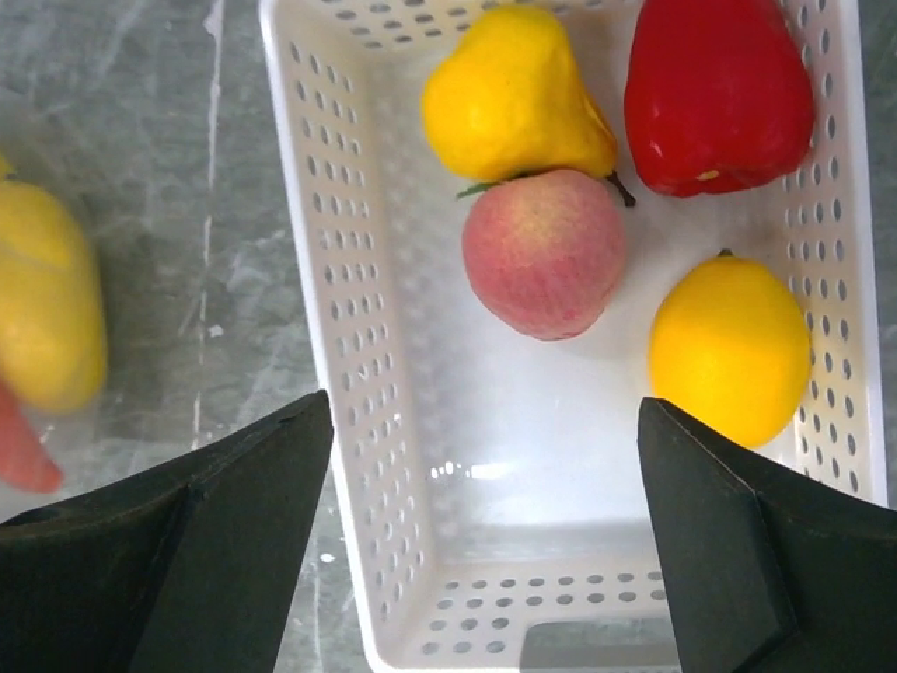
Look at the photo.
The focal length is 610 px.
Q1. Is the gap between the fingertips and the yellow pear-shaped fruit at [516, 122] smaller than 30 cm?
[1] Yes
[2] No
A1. [1] Yes

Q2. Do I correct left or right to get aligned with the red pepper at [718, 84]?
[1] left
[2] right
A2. [2] right

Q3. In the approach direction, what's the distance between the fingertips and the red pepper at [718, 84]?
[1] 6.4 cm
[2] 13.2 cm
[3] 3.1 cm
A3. [2] 13.2 cm

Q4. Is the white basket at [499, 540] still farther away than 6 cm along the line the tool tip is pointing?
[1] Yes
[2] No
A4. [2] No

